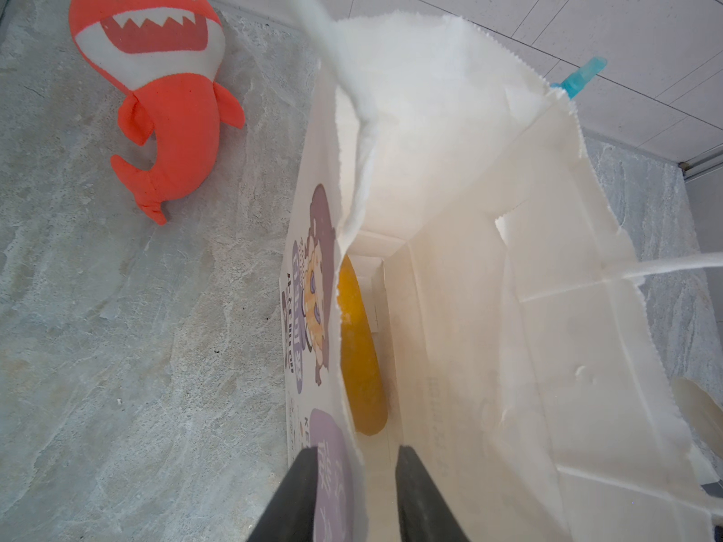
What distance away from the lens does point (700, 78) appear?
0.516 metres

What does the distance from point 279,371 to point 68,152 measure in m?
0.296

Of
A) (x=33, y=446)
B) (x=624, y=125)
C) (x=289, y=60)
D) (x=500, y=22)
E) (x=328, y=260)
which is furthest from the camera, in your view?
(x=624, y=125)

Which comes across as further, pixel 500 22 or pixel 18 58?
pixel 500 22

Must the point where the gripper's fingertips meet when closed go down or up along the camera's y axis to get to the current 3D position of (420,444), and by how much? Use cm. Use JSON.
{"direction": "down", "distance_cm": 8.6}

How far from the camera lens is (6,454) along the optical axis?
0.773 feet

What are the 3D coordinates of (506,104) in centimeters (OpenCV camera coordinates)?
(6.3, -6.8, 13.7)

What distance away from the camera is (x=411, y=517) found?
0.068 m

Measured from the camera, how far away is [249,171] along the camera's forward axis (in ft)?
1.190

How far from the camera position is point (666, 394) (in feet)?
0.401

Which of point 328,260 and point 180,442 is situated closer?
point 328,260

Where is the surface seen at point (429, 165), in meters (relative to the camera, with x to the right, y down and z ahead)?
(0.039, -0.056, 0.177)

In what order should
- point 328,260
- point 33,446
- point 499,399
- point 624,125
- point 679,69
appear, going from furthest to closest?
point 624,125 → point 679,69 → point 33,446 → point 499,399 → point 328,260

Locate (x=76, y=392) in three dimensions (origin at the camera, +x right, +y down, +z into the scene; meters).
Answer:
(-0.252, 0.100, 0.260)

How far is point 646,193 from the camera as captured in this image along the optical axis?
622mm

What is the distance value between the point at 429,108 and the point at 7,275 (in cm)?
37.5

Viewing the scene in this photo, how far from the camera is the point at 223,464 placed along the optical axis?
0.281 metres

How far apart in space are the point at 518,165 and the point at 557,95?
0.032 meters

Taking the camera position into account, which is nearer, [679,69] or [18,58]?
[18,58]

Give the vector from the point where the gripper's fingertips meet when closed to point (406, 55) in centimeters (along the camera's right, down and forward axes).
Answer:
(1.7, -12.5, 1.8)

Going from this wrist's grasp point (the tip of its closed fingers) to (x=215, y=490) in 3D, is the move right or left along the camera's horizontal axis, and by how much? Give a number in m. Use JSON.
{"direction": "left", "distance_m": 0.135}

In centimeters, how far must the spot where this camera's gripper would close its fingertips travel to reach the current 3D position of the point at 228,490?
26.3

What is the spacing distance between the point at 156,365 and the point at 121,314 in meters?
0.056

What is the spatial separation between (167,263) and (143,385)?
0.113 metres

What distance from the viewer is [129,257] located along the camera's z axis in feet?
0.985

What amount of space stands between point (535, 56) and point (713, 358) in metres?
0.609

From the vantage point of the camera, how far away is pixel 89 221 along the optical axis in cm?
29.8
